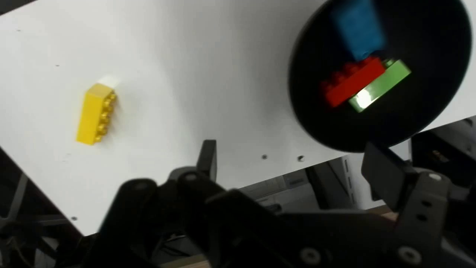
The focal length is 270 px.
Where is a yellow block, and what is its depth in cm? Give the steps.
Pixel: (99, 98)
Opposite edges: (87, 144), (104, 85)
Span in the image = √((104 - 87)² + (144 - 85)²) = 61 px
Actual span ≈ 6.9 cm
Depth = focal length × actual span / span in the image = 270 × 6.9 / 61 = 30.5 cm
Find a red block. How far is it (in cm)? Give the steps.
Pixel: (349, 80)
Opposite edges: (343, 67), (360, 89)
Span in the image = √((360 - 343)² + (89 - 67)²) = 28 px
Actual span ≈ 3.1 cm
Depth = focal length × actual span / span in the image = 270 × 3.1 / 28 = 29.9 cm
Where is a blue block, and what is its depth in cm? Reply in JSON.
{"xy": [354, 15], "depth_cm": 25.5}
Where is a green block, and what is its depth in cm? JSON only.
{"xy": [397, 71], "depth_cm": 27.8}
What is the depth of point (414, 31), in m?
0.272
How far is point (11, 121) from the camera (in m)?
0.325
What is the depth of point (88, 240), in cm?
151.7
